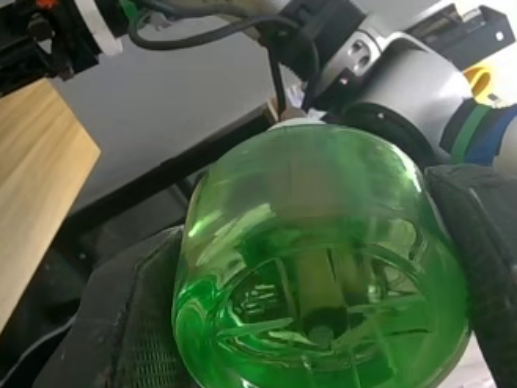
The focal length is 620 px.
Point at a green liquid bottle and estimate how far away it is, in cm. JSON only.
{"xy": [319, 316], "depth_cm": 8.6}
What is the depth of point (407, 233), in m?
0.081
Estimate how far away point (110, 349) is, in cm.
7.2
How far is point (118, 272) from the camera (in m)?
0.090
